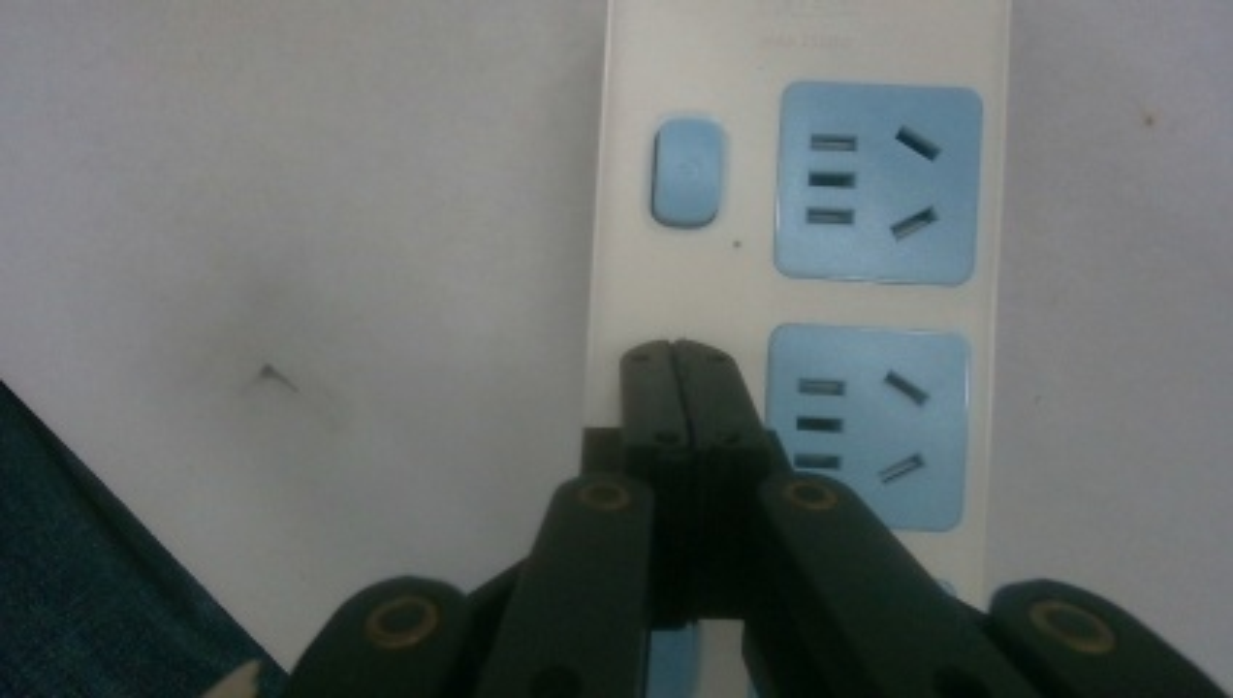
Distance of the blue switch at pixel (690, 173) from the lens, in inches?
4 inches
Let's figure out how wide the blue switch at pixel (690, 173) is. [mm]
12 millimetres
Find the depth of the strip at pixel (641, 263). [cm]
11 centimetres
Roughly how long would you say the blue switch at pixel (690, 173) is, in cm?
2 centimetres
